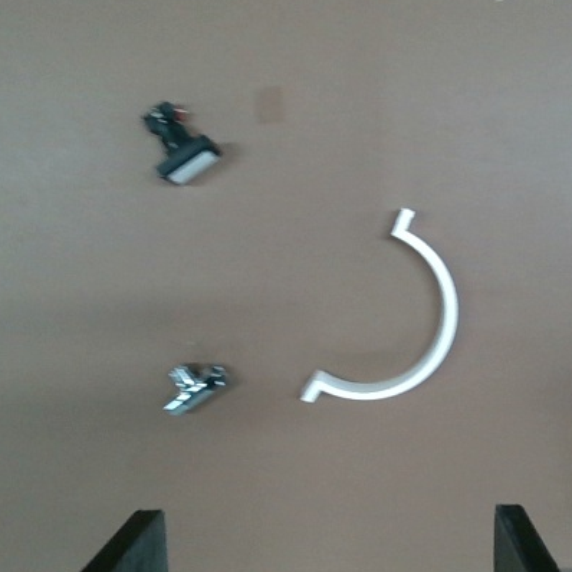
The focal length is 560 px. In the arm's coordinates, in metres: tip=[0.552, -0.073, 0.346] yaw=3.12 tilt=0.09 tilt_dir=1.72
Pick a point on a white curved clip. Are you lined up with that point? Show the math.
White curved clip: at (324, 381)
Going straight down, the gripper lands at: (350, 309)
Error right in the image ≈ -0.026 m
Error up in the image ≈ -0.064 m
Image right, in the arm's axes = (cos(yaw), sin(yaw)) = (cos(3.12), sin(3.12)) = (-1.000, 0.022)
Image up, in the arm's axes = (-sin(yaw), cos(yaw)) = (-0.022, -1.000)
Move = error right × image right + error up × image up = -0.026 × (-1.000, 0.022) + (-0.064) × (-0.022, -1.000) = (0.027, 0.063) m
Goal = tip + move = (0.552, -0.073) + (0.027, 0.063) = (0.579, -0.010) m
Distance to move = √(0.027² + 0.063²) = 0.069 m
Lined up (within 0.02 m)? 0.069 ≥ 0.02, so no
